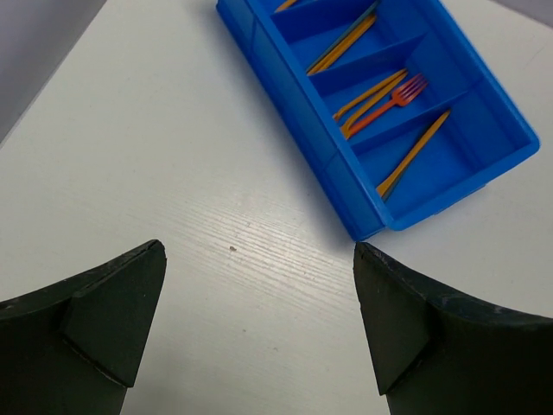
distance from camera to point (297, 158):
0.380 m
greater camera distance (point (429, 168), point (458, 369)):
point (429, 168)
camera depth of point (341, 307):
0.344 m
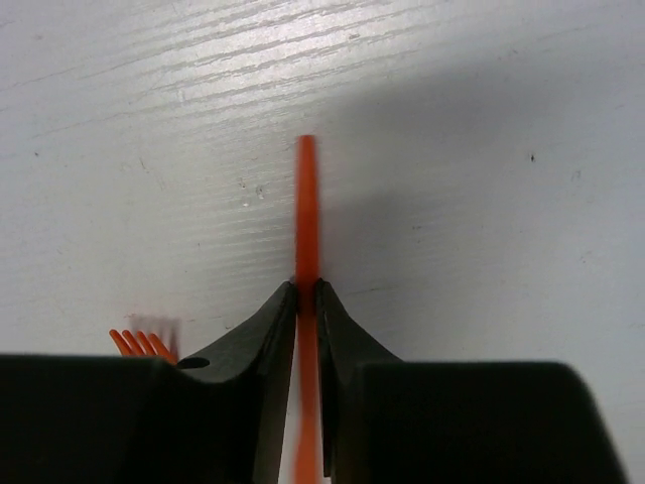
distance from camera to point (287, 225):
0.140 m
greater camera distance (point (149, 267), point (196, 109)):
point (149, 267)
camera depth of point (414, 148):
0.128 m
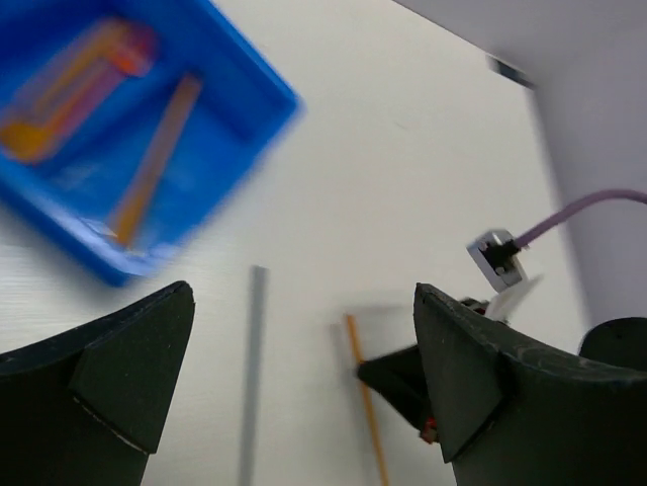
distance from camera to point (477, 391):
0.089 m
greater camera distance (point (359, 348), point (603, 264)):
point (603, 264)
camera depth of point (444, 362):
0.113 m
